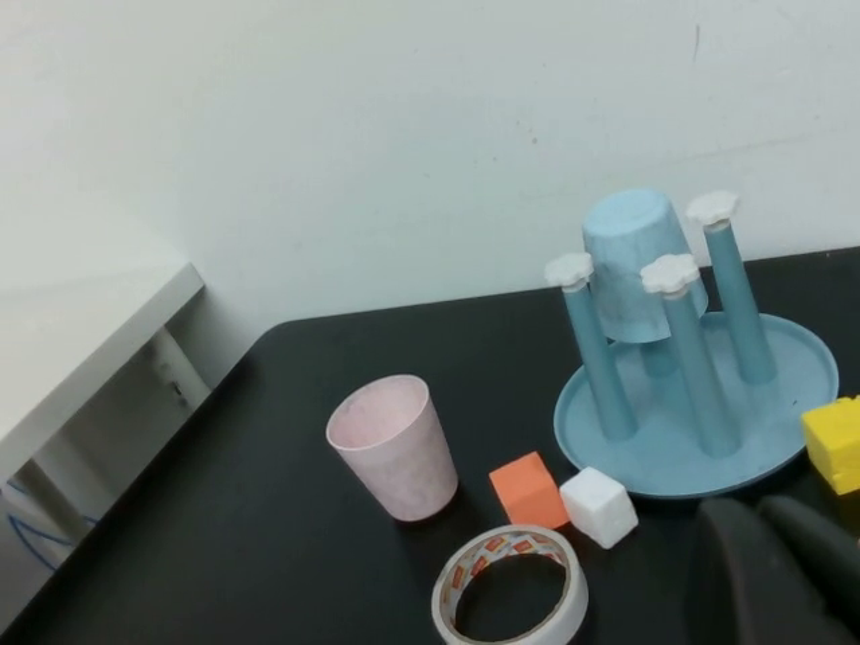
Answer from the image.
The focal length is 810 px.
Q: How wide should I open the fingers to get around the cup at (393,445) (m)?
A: 0.065
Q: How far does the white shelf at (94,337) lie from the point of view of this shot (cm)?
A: 90.5
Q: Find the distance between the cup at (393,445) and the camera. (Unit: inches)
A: 19.7
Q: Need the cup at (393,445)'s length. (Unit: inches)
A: 3.9
